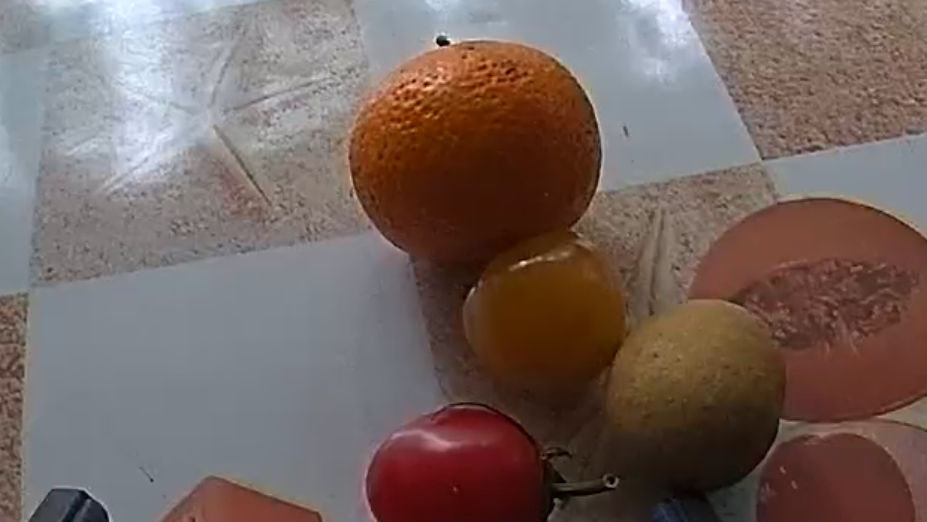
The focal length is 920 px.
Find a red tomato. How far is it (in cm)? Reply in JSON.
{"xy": [459, 477], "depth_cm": 11.1}
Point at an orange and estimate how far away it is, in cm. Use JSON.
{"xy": [477, 139], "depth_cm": 12.5}
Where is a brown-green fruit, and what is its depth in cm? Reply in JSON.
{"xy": [693, 389], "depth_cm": 11.3}
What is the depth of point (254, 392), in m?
0.141
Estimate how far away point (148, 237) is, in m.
0.158
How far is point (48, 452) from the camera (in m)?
0.137
